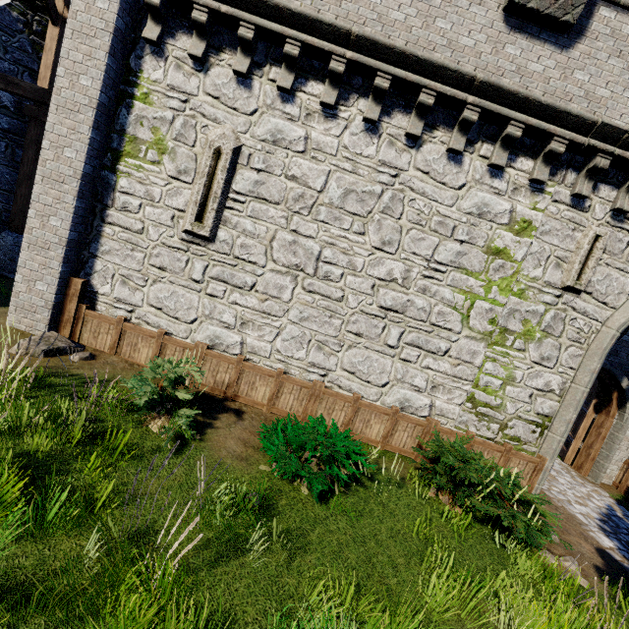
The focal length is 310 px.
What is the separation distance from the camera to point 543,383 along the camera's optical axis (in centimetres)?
780

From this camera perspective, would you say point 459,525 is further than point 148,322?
No

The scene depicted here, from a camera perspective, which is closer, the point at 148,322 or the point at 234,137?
the point at 234,137

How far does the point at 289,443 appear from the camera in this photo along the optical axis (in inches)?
250

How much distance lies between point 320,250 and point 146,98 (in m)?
5.13

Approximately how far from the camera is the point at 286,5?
20.5ft

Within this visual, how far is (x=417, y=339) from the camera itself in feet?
25.3

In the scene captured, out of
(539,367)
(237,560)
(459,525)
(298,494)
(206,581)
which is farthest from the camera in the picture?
(539,367)

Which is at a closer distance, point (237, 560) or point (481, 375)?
point (237, 560)

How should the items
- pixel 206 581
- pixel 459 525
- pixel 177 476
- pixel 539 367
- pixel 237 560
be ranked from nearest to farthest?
pixel 206 581 → pixel 237 560 → pixel 177 476 → pixel 459 525 → pixel 539 367

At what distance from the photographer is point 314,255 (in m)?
7.47

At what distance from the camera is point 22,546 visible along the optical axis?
130 inches

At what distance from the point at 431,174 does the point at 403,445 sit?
6559 mm

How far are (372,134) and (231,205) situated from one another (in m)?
3.60

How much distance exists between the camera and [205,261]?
7.53 m

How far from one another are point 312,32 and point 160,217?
5090 mm

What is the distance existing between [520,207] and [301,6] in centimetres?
631

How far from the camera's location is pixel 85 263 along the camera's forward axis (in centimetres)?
757

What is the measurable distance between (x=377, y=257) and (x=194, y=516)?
6.05 m

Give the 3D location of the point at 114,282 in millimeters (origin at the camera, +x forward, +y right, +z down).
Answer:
(7625, -4849, -774)

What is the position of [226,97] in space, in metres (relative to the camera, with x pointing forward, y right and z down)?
(7.02, -1.96, -4.83)

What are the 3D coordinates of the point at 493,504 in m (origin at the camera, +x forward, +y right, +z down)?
(6.04, 3.44, 3.65)

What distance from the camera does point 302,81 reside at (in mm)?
6949
